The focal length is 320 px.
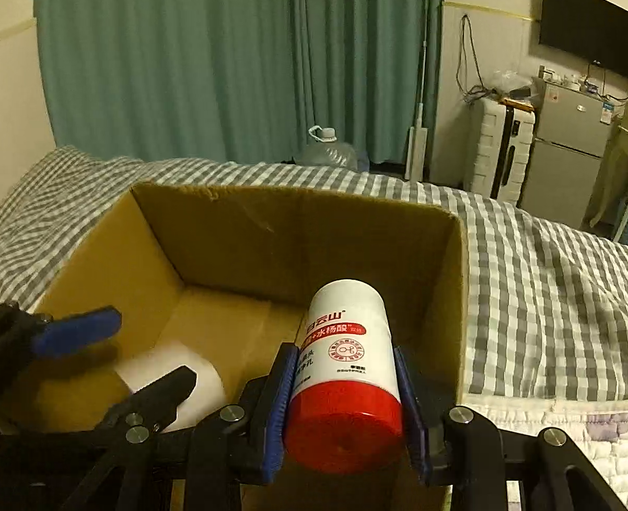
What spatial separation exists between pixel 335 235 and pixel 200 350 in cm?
13.9

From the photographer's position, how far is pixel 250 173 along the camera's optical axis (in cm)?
40.9

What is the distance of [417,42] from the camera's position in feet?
5.029

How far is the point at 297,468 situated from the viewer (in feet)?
0.537

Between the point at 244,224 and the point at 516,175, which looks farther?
the point at 516,175

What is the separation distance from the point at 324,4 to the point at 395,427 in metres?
2.199

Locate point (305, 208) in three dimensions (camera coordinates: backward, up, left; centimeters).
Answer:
(-17.6, 2.6, 0.5)

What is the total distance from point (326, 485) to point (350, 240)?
0.480 feet

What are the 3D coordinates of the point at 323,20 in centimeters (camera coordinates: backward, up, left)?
(-163.4, 148.2, -1.5)

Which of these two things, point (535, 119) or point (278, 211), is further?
point (535, 119)

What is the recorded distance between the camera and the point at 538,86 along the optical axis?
43.08 inches

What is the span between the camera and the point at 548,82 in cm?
102.3

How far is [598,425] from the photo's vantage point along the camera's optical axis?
135 millimetres

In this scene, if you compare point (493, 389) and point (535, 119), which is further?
point (535, 119)

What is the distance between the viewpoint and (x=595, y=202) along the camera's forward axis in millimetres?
1377

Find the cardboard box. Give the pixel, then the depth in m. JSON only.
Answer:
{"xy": [263, 232], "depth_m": 0.199}

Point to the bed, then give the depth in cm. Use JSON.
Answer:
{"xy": [582, 284], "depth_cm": 21.9}

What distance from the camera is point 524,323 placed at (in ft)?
0.712

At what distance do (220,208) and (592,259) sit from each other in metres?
0.384
